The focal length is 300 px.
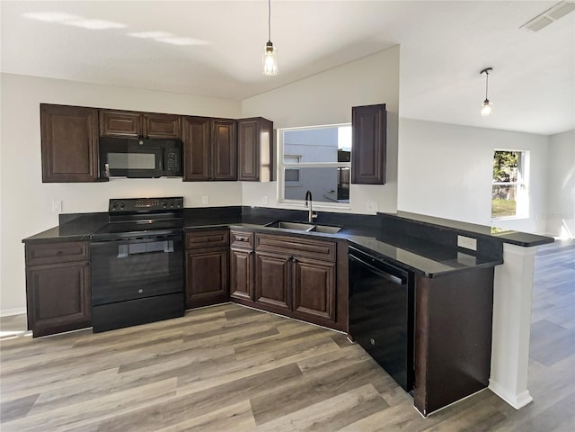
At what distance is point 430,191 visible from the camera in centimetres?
583

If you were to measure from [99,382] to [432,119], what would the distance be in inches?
243

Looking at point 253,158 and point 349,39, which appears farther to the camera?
point 253,158

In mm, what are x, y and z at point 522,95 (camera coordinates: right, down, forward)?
(3811, -1946, 4848)

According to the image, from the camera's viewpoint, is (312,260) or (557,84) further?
(557,84)

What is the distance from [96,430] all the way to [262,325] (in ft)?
4.96

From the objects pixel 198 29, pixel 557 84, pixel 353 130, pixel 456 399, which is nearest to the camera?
pixel 456 399

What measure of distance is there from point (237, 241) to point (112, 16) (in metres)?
2.20

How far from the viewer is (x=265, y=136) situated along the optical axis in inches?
146

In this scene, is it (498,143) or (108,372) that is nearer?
(108,372)

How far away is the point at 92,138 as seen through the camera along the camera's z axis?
310 cm

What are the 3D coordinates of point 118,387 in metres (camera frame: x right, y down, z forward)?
(-1.17, 1.18, 2.06)

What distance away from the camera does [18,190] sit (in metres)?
3.12

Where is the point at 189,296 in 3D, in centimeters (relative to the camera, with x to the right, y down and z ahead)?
(-106, 87, 323)

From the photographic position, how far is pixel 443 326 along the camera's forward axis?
1833 millimetres

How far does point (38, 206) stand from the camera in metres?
3.19

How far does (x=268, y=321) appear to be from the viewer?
3021 mm

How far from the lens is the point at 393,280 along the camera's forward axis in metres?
2.00

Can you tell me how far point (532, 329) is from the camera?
9.20 feet

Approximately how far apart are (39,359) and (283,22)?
3298 mm

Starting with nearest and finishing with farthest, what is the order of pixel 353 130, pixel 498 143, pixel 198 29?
pixel 198 29 → pixel 353 130 → pixel 498 143

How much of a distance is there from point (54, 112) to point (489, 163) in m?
7.61

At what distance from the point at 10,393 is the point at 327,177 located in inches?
144
